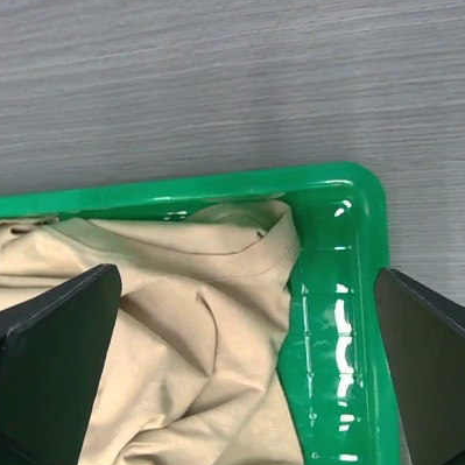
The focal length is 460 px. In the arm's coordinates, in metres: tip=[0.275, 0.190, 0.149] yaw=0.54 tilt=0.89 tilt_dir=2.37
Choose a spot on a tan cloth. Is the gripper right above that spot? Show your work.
Tan cloth: pixel (192, 427)
Going straight down, the gripper lands at: (312, 250)
Offset right in the picture ≈ -0.065 m
Offset up in the picture ≈ -0.105 m
Picture right, in the arm's axes = (cos(yaw), sin(yaw)) = (cos(0.54), sin(0.54)) = (0.858, 0.514)
Picture up, in the arm's axes = (-sin(yaw), cos(yaw)) = (-0.514, 0.858)
Move = offset right × picture right + offset up × picture up = -0.065 × (0.858, 0.514) + (-0.105) × (-0.514, 0.858) = (-0.002, -0.123) m
Target = tip + move = (0.275, 0.190) + (-0.002, -0.123) = (0.273, 0.067) m
Length of the move = √((-0.002)² + (-0.123)²) = 0.123 m
Lined up (within 0.02 m)? 0.123 ≥ 0.02, so no
